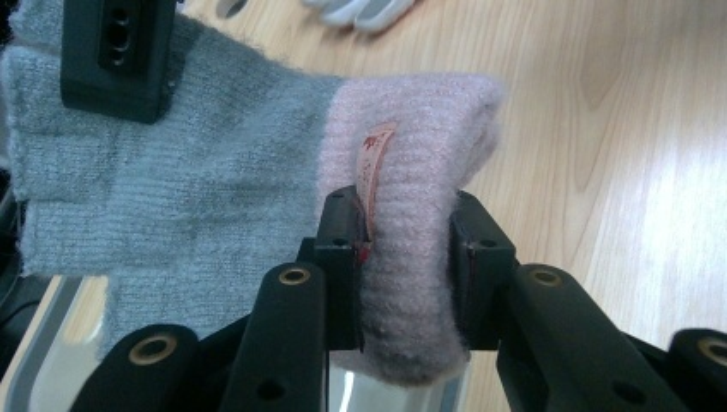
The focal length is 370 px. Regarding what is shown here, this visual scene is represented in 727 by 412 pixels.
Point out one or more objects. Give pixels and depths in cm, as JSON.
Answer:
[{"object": "knit glove", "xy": [213, 187], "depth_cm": 11.7}, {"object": "small reddish label", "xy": [372, 162], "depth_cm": 9.6}]

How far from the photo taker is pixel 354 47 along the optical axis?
1.129ft

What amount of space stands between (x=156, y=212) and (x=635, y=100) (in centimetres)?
27.6

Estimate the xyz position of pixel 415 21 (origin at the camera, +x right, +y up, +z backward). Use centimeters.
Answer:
(4.6, 16.2, -32.6)

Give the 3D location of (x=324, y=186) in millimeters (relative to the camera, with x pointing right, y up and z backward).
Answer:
(-12, 6, -113)

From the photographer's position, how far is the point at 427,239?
0.085 m

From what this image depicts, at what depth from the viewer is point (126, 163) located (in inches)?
4.58

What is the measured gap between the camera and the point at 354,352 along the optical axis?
3.63 inches

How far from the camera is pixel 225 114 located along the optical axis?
0.415ft

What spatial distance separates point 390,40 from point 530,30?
0.115 meters

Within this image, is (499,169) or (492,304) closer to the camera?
(492,304)

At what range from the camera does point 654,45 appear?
0.243 m

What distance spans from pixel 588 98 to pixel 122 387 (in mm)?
287

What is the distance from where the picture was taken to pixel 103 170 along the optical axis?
0.376 feet

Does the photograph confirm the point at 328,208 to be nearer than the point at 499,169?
Yes

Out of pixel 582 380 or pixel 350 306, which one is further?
pixel 350 306

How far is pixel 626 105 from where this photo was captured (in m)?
0.237
